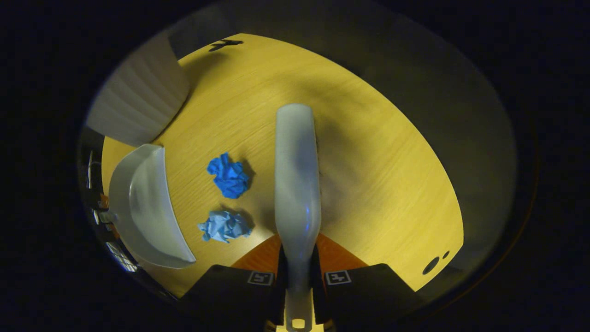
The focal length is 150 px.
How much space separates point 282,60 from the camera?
21.9cm

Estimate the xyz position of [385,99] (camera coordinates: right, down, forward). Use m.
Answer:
(0.158, -0.140, 0.197)

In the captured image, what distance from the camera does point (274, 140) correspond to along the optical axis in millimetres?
175

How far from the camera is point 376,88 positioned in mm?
200

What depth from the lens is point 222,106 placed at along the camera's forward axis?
189 mm

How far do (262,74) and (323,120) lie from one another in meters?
0.15

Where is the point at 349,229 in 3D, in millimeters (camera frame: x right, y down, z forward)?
(64, 81, 154)

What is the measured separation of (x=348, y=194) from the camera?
164 millimetres

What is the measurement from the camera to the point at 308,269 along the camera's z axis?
0.09 meters

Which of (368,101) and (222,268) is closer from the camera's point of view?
(222,268)

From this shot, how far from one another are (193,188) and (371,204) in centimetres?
23.1

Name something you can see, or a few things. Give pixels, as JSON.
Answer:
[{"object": "dustpan", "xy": [143, 208]}]

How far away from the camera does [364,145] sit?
0.18 meters

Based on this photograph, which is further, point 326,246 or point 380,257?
point 380,257

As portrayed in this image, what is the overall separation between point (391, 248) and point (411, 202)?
0.264 ft

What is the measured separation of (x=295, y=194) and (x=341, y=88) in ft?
0.70

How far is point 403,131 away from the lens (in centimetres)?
18.8

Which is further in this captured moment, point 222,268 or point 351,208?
point 351,208
